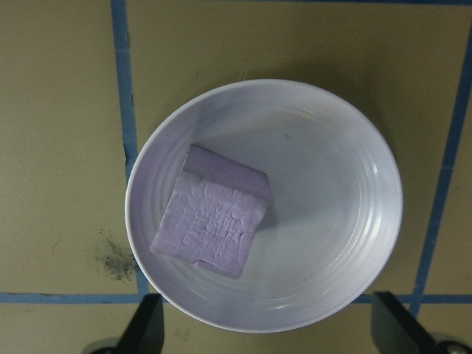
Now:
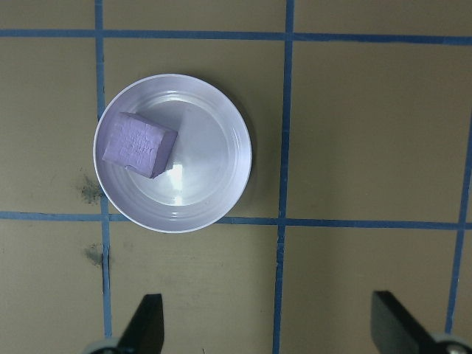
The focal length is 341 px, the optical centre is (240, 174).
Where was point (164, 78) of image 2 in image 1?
[249, 88]
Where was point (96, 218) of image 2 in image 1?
[131, 299]
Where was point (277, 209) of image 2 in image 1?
[413, 281]
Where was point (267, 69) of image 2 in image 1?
[433, 63]
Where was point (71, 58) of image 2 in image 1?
[66, 41]
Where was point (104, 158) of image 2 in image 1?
[154, 249]
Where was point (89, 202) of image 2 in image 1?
[118, 278]
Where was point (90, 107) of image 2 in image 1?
[109, 131]
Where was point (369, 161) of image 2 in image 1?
out of view
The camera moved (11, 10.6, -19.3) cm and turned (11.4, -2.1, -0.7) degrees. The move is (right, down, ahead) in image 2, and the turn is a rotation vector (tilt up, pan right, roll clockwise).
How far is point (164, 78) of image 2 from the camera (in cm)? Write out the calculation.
In image 1: (249, 88)
Lens distortion: small
Without the rotation = (249, 88) rotated by (-11.4, 2.1, 0.7) degrees = (262, 158)
Parallax in x = 262 - 164 = 98 px
Pixels from centre = 262 - 240 = 22 px
Depth = (focal length · move right - pixels from centre · move ahead) / parallax = (341 · 11 - 22 · (-19.3)) / 98 = (3751 - (-424.6)) / 98 = 4175.6 / 98 = 42.6 cm
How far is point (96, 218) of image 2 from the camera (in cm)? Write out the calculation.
In image 1: (131, 299)
Lens distortion: small
Without the rotation = (131, 299) rotated by (-11.4, 2.1, 0.7) degrees = (132, 380)
Parallax in y = 380 - 218 = 162 px
Pixels from centre = 380 - 174 = 206 px
Depth = (focal length · move down - pixels from centre · move ahead) / parallax = (341 · 10.6 - 206 · (-19.3)) / 162 = (3614.6 - (-3975.8)) / 162 = 7590.4 / 162 = 46.9 cm
